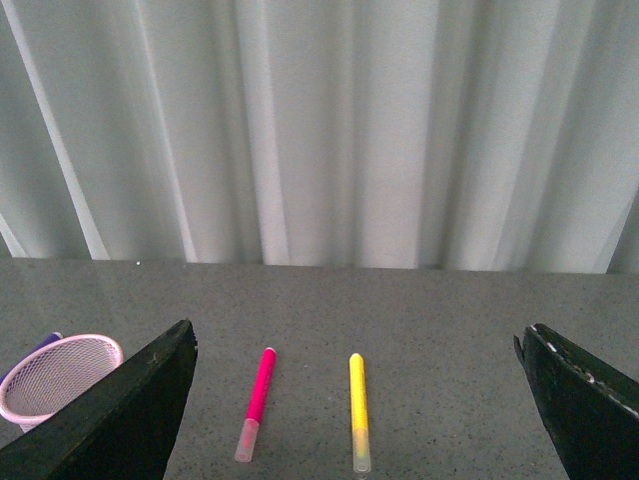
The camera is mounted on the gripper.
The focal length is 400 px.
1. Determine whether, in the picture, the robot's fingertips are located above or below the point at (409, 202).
below
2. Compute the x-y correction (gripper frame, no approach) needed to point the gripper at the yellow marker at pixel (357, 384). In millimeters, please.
right 32; down 271
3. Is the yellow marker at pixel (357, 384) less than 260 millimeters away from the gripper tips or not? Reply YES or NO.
NO
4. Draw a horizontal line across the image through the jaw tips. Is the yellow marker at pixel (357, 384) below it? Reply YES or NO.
YES
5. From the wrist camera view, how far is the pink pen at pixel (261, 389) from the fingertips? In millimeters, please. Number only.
355
